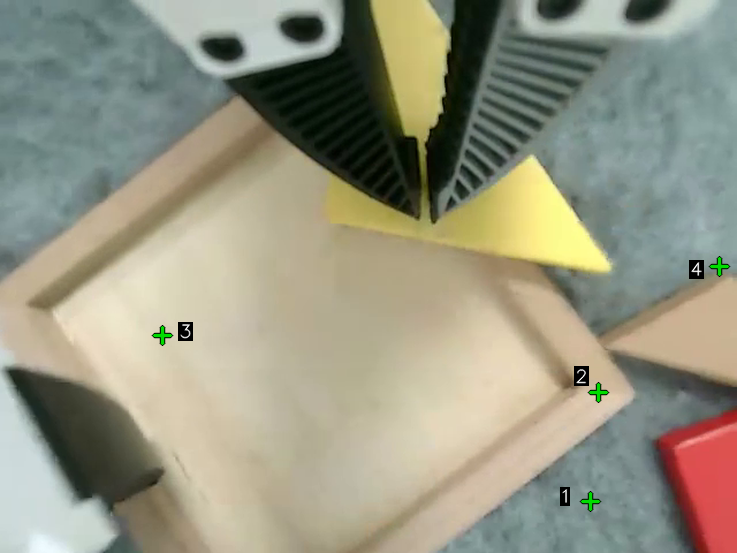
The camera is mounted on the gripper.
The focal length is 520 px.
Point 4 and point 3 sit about 0.151 meters from each other.
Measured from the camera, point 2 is 0.136 meters away.
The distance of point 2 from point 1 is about 0.029 meters.
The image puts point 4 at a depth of 0.142 meters.
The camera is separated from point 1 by 0.137 meters.
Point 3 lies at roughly 0.138 meters from the camera.
